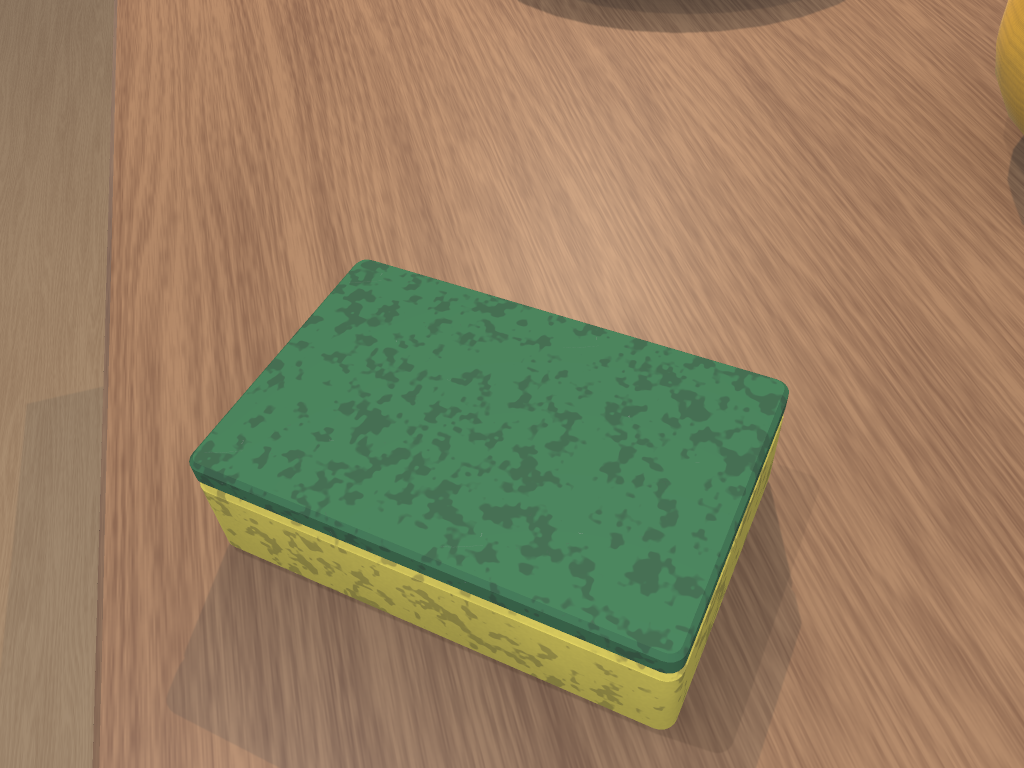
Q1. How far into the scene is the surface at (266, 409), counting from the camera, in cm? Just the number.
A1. 19.1

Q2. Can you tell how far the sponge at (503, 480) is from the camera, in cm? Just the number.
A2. 17.6

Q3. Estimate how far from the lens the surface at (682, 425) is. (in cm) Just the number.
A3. 18.2

